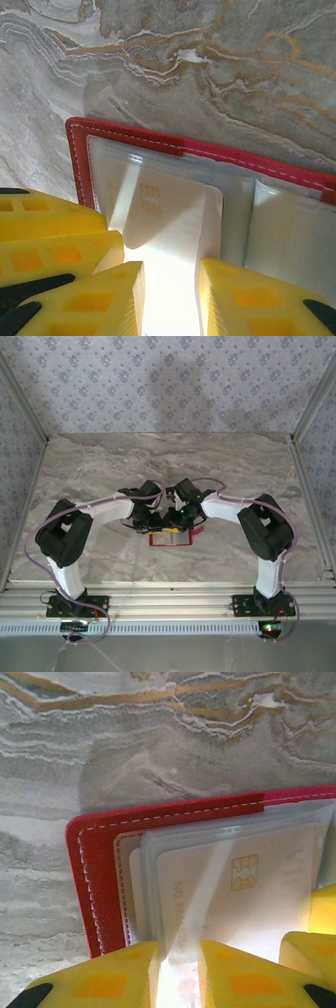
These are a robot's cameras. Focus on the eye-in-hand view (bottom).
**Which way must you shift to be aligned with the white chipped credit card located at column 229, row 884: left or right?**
Right

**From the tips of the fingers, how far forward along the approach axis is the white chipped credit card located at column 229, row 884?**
About 5 millimeters

